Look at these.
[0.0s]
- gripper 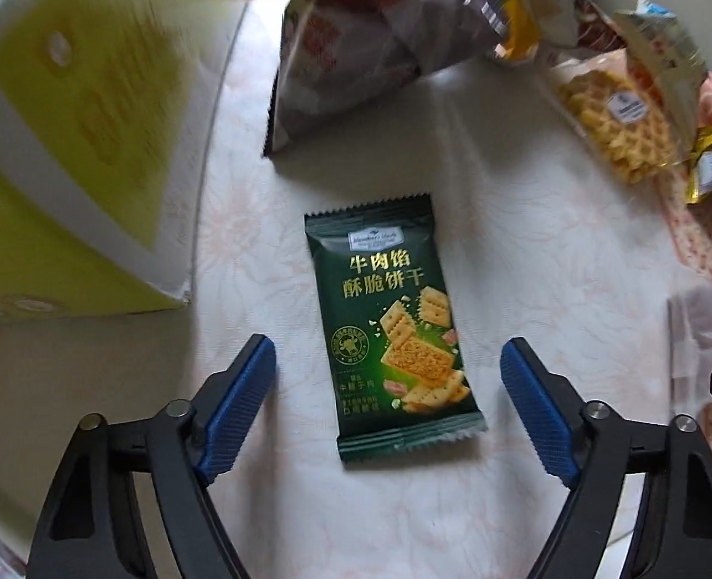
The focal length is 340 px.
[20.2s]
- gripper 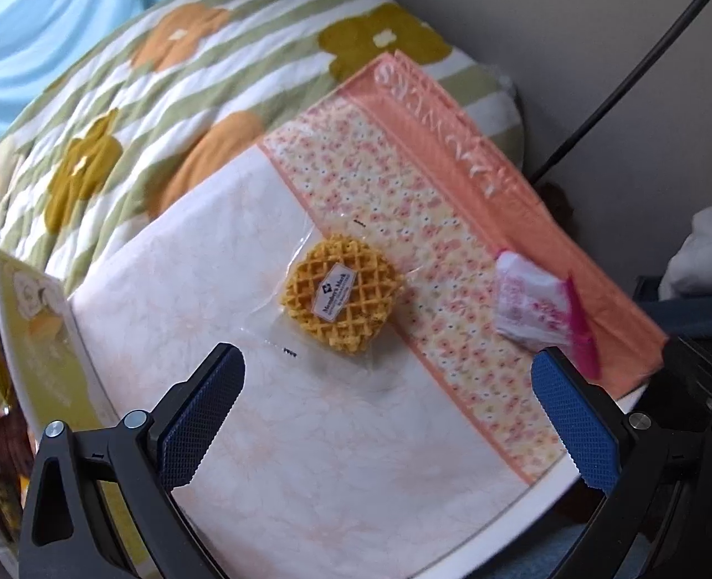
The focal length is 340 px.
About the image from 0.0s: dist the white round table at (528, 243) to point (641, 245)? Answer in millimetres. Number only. 69
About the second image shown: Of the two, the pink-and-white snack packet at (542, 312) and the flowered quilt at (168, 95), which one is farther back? flowered quilt
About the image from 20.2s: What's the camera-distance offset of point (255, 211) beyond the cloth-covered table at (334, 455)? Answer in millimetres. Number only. 67
